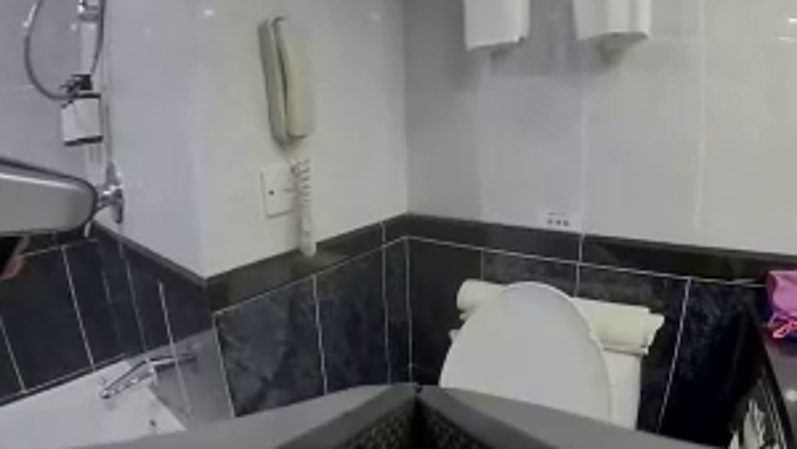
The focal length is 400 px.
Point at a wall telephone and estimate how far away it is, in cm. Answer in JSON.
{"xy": [285, 57], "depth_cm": 65.2}
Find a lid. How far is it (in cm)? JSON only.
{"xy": [532, 349], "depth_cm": 70.7}
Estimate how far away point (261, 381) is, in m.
0.707
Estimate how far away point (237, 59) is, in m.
0.629
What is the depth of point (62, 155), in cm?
88.2
